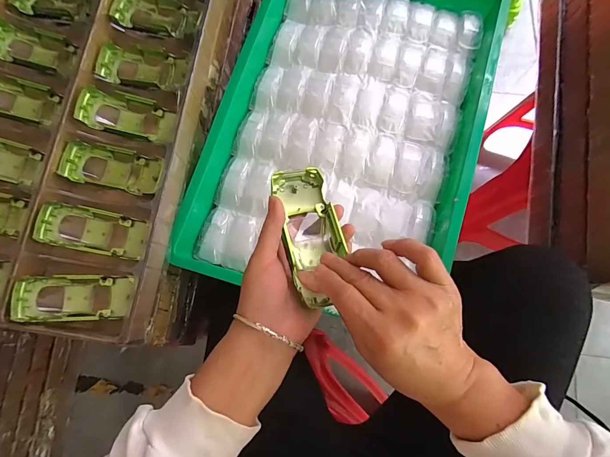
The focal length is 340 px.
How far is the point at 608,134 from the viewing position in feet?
1.471

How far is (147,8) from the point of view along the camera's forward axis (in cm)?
51.7

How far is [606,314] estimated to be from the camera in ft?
3.095

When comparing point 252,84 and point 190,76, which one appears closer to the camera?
point 190,76

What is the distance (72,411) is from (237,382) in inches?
36.43

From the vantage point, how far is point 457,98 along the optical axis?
0.542m

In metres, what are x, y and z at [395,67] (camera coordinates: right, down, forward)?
(0.143, -0.252, 0.538)

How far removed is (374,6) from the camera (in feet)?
1.860

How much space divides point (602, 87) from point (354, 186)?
36.6 centimetres

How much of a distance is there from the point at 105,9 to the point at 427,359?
0.604 m

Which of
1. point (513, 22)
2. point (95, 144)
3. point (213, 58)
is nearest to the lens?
point (95, 144)

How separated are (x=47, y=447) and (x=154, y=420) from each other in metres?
0.860

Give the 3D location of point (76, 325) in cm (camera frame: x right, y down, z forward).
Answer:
(-27.6, 11.8, 41.0)

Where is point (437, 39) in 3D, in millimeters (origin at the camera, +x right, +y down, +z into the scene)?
(214, -305, 554)

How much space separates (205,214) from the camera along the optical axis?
19.92 inches

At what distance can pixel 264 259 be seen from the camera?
28.5 cm

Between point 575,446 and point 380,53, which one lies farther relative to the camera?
point 380,53

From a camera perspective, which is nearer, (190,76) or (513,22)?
(190,76)

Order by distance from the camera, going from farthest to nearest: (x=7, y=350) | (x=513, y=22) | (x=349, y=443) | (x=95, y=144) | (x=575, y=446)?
(x=513, y=22) > (x=7, y=350) > (x=95, y=144) > (x=349, y=443) > (x=575, y=446)

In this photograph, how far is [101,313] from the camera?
1.346 feet

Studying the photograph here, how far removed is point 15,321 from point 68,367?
64.9 centimetres

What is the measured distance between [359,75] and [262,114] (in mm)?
165

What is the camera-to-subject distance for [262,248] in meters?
0.289
